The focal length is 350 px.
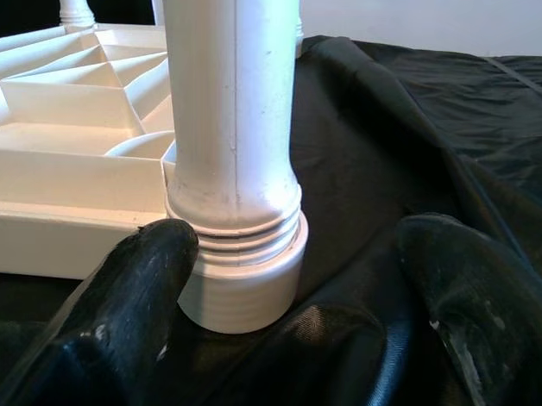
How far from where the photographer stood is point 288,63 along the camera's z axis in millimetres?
91

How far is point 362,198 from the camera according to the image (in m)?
0.20

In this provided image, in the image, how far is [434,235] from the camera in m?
0.08

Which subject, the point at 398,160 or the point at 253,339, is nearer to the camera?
the point at 253,339

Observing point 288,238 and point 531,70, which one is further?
point 531,70

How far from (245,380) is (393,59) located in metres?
0.57

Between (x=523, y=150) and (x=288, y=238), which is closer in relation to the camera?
(x=288, y=238)

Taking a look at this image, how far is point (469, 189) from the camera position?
16.9 cm

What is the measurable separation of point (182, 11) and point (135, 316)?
66 mm

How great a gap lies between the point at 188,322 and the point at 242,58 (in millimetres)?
90

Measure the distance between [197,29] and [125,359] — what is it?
0.230ft

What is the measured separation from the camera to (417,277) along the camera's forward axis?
0.09 meters

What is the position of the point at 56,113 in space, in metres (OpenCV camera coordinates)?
(-0.174, -0.073, 0.281)

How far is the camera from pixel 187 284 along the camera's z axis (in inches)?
4.60

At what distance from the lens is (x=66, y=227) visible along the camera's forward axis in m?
0.14

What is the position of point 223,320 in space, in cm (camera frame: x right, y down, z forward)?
(-1.6, 3.9, 11.8)

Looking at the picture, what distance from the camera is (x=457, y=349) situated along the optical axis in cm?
7.4

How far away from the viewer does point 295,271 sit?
12.1 centimetres

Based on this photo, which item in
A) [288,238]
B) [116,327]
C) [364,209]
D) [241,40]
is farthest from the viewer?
[364,209]

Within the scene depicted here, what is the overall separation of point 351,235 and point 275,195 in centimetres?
7.6

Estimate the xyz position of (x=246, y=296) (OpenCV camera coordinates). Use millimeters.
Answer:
(-8, 30, 114)

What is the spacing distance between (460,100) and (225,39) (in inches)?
15.25

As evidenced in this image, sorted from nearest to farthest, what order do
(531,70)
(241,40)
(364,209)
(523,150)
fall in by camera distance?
(241,40) → (364,209) → (523,150) → (531,70)
